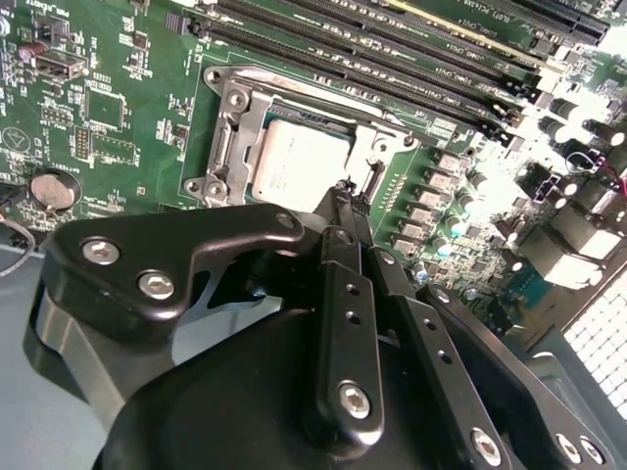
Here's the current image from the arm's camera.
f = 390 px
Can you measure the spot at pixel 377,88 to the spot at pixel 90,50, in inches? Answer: approximately 4.9 inches
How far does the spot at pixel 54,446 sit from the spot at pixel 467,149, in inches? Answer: approximately 8.5 inches
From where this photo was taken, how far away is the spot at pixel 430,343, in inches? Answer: approximately 3.4 inches
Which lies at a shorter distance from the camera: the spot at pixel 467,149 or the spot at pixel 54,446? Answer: the spot at pixel 54,446
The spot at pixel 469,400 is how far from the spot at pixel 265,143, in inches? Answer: approximately 5.4 inches
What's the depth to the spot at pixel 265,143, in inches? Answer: approximately 7.0 inches
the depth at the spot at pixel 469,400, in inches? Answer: approximately 2.9 inches
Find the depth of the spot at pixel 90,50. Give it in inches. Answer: approximately 6.4 inches
